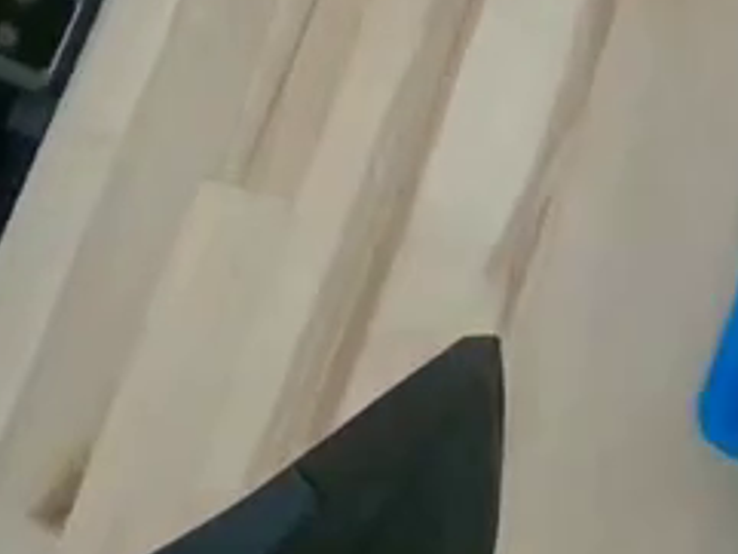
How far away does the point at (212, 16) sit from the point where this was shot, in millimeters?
397

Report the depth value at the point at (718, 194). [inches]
10.4

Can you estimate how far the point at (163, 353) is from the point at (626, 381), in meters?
0.169

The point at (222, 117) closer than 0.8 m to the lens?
yes

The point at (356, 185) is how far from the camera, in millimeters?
338

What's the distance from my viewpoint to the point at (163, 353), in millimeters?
365

